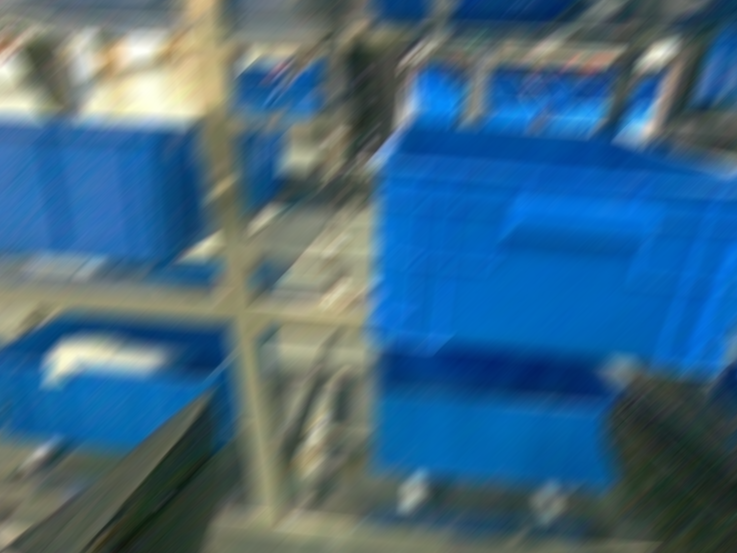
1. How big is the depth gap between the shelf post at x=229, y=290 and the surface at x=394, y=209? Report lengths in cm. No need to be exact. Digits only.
16
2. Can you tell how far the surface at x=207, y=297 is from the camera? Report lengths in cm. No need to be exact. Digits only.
57
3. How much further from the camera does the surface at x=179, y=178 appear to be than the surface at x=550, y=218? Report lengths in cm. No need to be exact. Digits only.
29
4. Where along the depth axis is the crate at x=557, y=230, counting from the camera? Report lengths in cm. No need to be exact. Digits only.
37
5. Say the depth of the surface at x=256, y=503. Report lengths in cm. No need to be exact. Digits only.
78
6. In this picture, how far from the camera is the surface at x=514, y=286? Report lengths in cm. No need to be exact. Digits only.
42
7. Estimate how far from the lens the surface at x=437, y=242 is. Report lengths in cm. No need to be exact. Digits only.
41
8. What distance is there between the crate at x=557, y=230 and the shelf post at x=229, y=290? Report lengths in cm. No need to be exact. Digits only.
36
